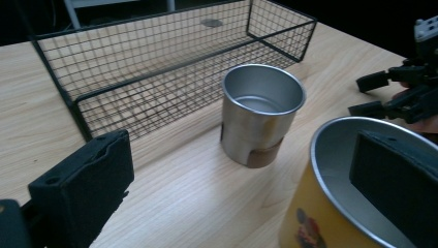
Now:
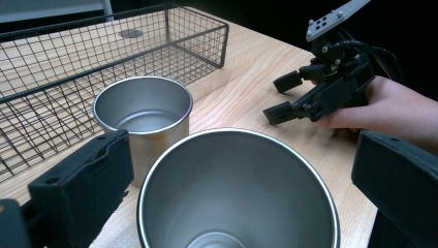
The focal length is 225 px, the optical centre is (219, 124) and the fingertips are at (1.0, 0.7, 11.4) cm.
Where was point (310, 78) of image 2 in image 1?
[400, 79]
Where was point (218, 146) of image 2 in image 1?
[348, 133]
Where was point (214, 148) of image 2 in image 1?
[345, 135]
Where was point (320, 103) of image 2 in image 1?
[422, 106]
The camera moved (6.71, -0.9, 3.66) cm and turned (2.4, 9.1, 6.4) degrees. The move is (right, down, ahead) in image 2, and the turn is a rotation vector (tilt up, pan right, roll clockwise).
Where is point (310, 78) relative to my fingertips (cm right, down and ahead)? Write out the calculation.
Same point in image 1: (400, 79)
Lens distortion: small
Without the rotation = (400, 79) rotated by (-2.4, -9.1, -6.4) degrees = (342, 77)
Disparity in x = 342 - 310 = 32 px
Pixels from centre = 342 - 219 = 123 px
Depth = (focal length × move right - pixels from centre × move ahead) / disparity = (225 × 6.71 - 123 × 3.66) / 32 = (1509.75 - 450.18) / 32 = 1059.57 / 32 = 33.1 cm
Right of the camera = (x - centre x) × depth / focal length = (310 - 219) × 33.1 / 225 = 13.4 cm
Down from the camera = (y - centre y) × depth / focal length = (78 - 124) × 33.1 / 225 = -6.8 cm
From the fingertips = (right, down, depth) - fingertips = (13.4, -6.8, 33.1) - (1.0, 0.7, 11.4) = (12.4, -7.5, 21.7) cm
Between the fingers? no
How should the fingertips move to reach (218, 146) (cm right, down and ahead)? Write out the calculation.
Same point in image 1: (348, 133)
Lens distortion: small
Without the rotation = (348, 133) rotated by (-2.4, -9.1, -6.4) degrees = (305, 130)
Disparity in x = 305 - 218 = 87 px
Pixels from centre = 305 - 219 = 86 px
Depth = (focal length × move right - pixels from centre × move ahead) / disparity = (225 × 6.71 - 86 × 3.66) / 87 = (1509.75 - 314.76) / 87 = 1194.99 / 87 = 13.7 cm
Right of the camera = (x - centre x) × depth / focal length = (218 - 219) × 13.7 / 225 = -0.1 cm
Down from the camera = (y - centre y) × depth / focal length = (146 - 124) × 13.7 / 225 = 1.3 cm
From the fingertips = (right, down, depth) - fingertips = (-0.1, 1.3, 13.7) - (1.0, 0.7, 11.4) = (-1.1, 0.6, 2.3) cm
Between the fingers? no
